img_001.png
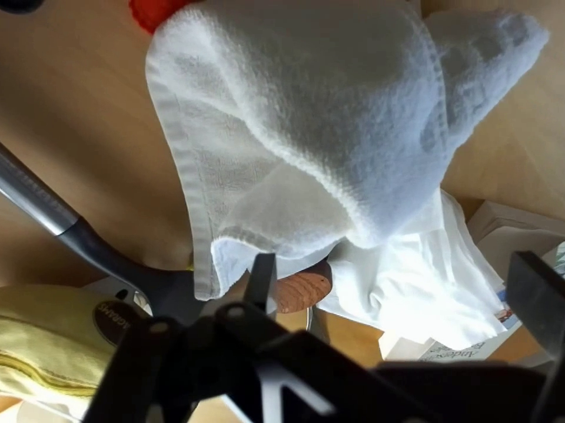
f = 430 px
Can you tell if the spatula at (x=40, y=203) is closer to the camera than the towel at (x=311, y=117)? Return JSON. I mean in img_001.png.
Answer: {"value": false}
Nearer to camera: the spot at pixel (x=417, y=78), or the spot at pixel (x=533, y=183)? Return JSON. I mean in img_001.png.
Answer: {"value": "spot at pixel (x=417, y=78)"}
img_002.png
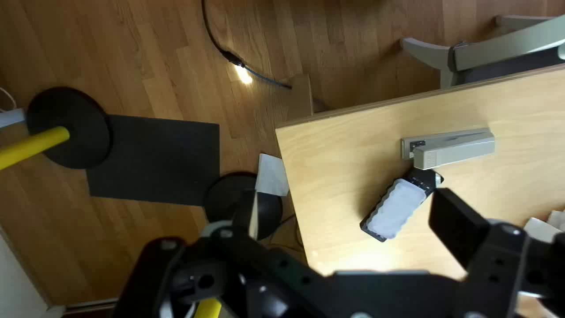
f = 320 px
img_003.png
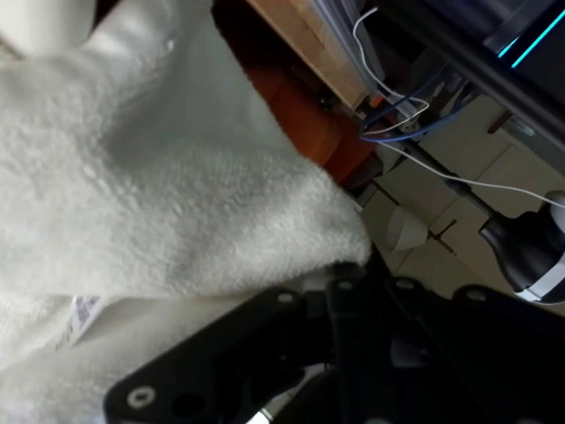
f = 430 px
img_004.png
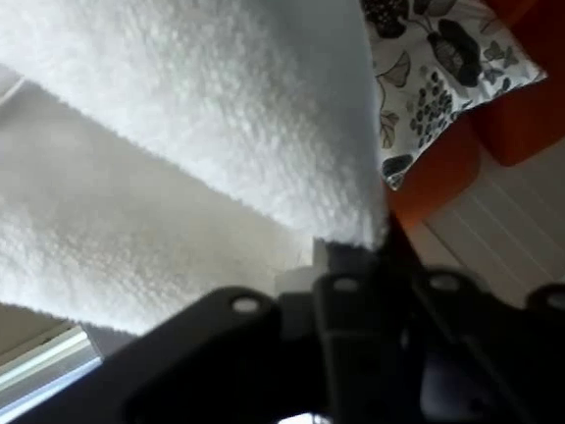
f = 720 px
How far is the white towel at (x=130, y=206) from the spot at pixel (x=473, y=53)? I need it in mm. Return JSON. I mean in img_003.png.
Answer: {"value_mm": 349}
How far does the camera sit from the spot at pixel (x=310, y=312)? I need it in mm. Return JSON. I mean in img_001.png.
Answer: {"value_mm": 390}
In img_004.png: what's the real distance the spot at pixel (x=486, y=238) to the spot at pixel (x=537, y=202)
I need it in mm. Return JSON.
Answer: {"value_mm": 179}
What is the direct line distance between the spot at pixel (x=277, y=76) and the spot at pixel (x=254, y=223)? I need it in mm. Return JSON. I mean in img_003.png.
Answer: {"value_mm": 1105}
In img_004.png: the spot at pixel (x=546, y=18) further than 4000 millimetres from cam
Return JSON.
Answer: {"value": false}
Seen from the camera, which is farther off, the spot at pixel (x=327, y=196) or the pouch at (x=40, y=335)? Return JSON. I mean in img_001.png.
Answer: {"value": "pouch at (x=40, y=335)"}
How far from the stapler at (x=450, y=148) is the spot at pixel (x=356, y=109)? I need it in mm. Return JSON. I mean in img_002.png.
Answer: {"value_mm": 154}
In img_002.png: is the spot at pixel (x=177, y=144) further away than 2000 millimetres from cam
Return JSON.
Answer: {"value": false}
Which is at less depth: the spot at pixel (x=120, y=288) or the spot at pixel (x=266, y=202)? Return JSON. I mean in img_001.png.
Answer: {"value": "spot at pixel (x=266, y=202)"}
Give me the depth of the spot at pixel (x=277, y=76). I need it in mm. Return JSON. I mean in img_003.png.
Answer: {"value_mm": 1186}
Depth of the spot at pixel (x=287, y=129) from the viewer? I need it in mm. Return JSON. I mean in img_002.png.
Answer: {"value_mm": 536}
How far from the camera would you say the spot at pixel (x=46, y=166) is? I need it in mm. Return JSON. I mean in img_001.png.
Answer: {"value_mm": 294}
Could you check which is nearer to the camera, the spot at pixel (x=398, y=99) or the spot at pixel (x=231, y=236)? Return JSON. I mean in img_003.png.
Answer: {"value": "spot at pixel (x=231, y=236)"}
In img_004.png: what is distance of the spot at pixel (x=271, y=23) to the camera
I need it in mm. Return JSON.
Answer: {"value_mm": 141}
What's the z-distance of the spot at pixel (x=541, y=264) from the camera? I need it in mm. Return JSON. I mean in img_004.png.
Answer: {"value_mm": 1746}
